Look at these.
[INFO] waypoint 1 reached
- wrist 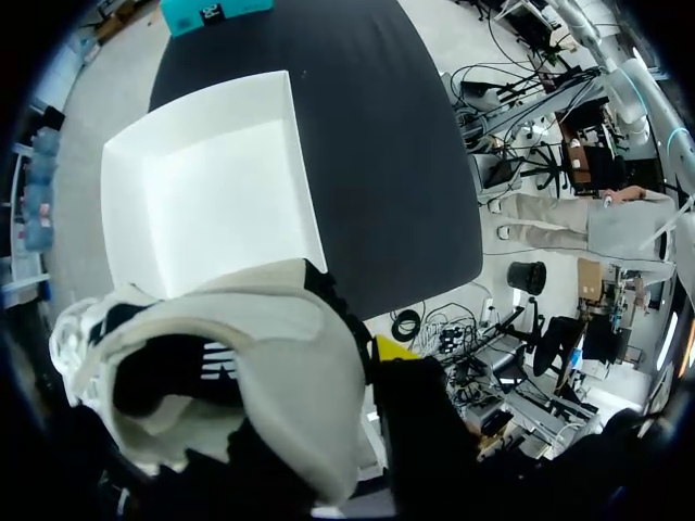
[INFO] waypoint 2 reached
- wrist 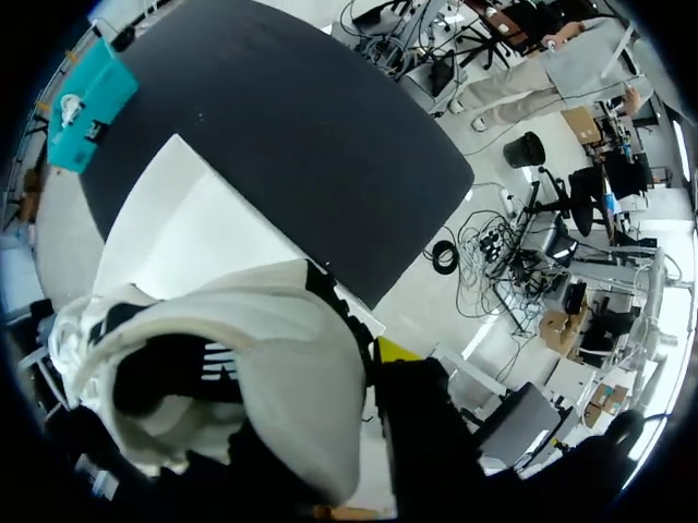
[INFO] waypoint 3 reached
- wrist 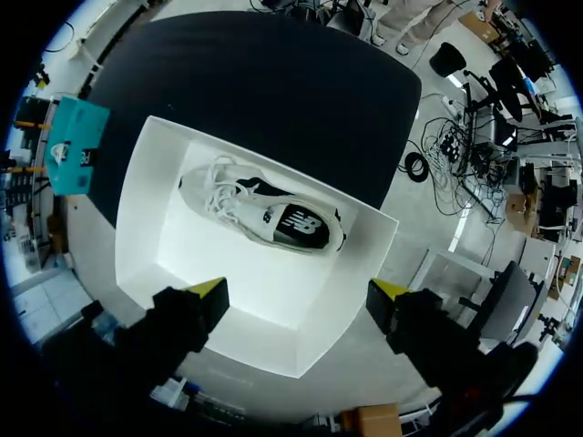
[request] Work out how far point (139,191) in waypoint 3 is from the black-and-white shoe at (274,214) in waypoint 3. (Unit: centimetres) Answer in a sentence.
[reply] Point (139,191) in waypoint 3 and the black-and-white shoe at (274,214) in waypoint 3 are 23.9 cm apart.
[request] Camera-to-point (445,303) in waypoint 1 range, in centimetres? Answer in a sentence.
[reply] The image puts point (445,303) in waypoint 1 at a depth of 138.8 cm.
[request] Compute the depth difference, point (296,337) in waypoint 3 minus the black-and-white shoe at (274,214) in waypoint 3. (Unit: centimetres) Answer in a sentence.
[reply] Point (296,337) in waypoint 3 is more remote from the camera than the black-and-white shoe at (274,214) in waypoint 3 by 12.3 cm.
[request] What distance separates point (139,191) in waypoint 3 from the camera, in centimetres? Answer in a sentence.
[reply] The distance from the camera to point (139,191) in waypoint 3 is 24.3 cm.
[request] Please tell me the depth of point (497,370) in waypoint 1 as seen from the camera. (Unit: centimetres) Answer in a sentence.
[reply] From the lens, point (497,370) in waypoint 1 is about 117.9 cm away.
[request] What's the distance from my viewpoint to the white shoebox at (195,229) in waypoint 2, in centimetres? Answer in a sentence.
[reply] The camera sees the white shoebox at (195,229) in waypoint 2 at a depth of 33.5 cm.
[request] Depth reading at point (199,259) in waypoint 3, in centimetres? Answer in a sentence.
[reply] Relative to the camera, point (199,259) in waypoint 3 sits at a depth of 35.9 cm.
